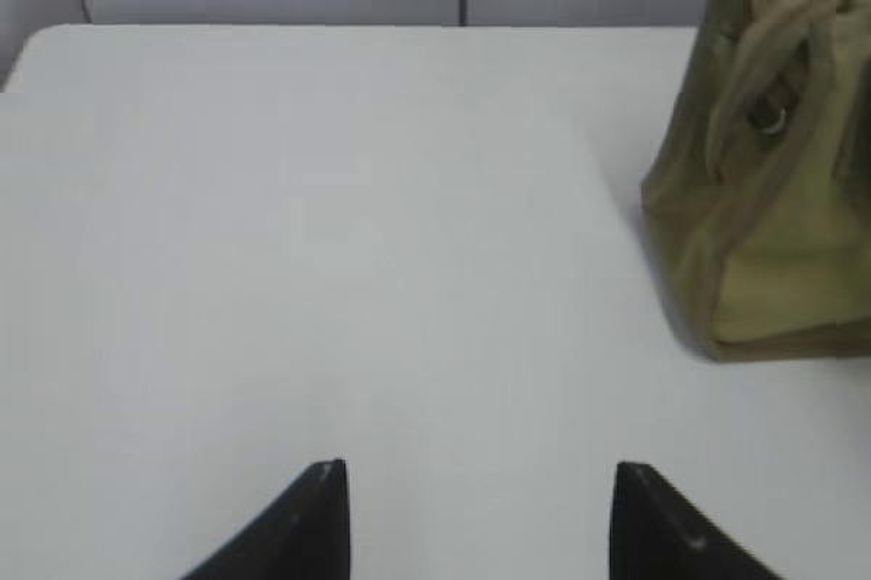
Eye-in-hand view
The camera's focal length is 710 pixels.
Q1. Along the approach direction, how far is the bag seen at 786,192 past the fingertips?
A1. 0.260 m

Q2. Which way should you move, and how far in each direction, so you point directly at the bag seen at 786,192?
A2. right 0.157 m and up 0.005 m

